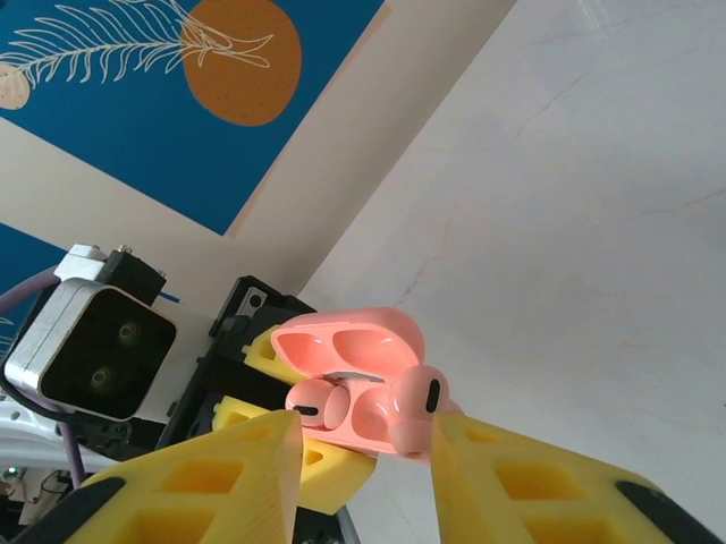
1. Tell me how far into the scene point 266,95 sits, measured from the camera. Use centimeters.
Approx. 61.3 cm.
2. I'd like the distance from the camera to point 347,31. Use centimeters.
Approx. 61.8 cm.
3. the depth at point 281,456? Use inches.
Approx. 2.9 in.
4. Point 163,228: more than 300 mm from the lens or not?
Yes.
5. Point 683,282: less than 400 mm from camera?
Yes.
